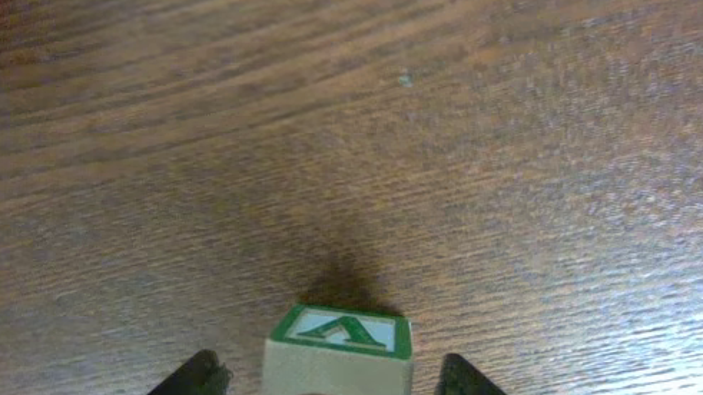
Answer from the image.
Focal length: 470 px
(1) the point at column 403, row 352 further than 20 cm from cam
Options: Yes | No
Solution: No
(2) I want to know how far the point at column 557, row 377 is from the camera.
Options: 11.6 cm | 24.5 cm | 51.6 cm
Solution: 11.6 cm
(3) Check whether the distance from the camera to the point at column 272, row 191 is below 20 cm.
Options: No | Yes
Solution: Yes
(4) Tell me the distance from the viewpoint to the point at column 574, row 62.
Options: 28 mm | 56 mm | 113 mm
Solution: 113 mm
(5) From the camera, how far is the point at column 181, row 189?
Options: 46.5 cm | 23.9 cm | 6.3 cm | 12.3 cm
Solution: 12.3 cm
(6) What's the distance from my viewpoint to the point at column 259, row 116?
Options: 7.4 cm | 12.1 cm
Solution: 12.1 cm
